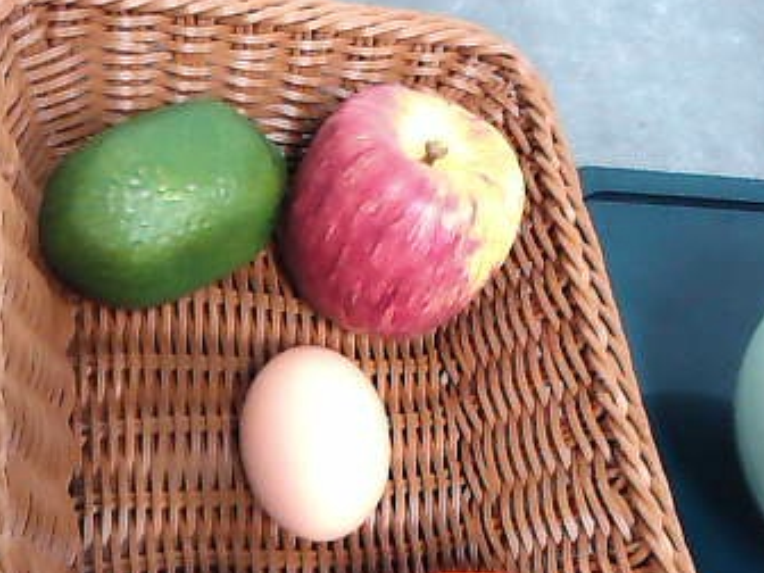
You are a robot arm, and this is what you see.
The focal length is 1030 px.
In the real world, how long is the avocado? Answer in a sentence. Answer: End to end, the avocado spans about 7.6 cm.
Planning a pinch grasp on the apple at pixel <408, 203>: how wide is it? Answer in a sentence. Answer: The true width of the apple at pixel <408, 203> is 6.8 cm.
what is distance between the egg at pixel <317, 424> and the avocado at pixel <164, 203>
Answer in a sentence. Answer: The Euclidean distance from the egg at pixel <317, 424> to the avocado at pixel <164, 203> measures 7.6 cm.
